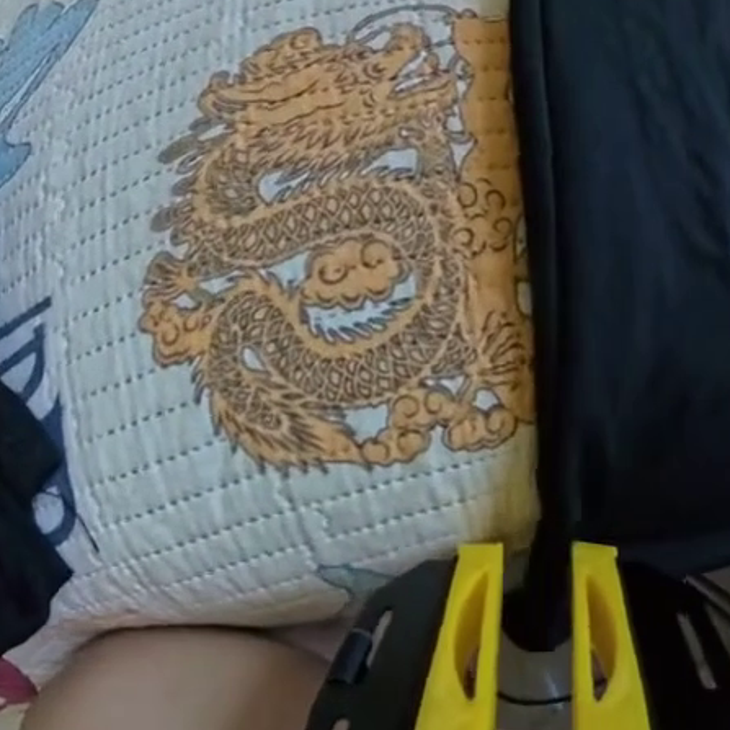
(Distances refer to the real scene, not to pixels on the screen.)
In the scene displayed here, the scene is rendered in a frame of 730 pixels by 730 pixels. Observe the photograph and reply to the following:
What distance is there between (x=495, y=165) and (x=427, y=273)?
0.178 feet

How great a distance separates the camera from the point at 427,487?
0.572ft

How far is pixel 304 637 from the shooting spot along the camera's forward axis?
8.26 inches

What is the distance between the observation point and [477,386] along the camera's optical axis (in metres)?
0.17

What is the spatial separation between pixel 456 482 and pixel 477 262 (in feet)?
0.28

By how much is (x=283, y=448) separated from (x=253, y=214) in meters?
0.09

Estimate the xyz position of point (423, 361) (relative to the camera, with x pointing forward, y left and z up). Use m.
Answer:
(0.176, -0.022, 0.001)

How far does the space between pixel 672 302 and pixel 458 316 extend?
9.2 cm

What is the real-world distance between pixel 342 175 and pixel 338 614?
7.50 inches

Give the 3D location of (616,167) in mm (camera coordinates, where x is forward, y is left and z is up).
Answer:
(175, -95, 91)

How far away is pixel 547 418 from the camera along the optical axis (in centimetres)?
17.0

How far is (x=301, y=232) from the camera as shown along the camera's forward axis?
7.20 inches

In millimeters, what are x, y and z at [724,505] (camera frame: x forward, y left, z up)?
(172, -175, -59)

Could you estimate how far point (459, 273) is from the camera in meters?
0.18

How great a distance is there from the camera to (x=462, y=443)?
173 mm

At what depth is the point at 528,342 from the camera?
0.573ft

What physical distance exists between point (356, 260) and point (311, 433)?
0.215 ft

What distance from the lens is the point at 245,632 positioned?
20.3cm
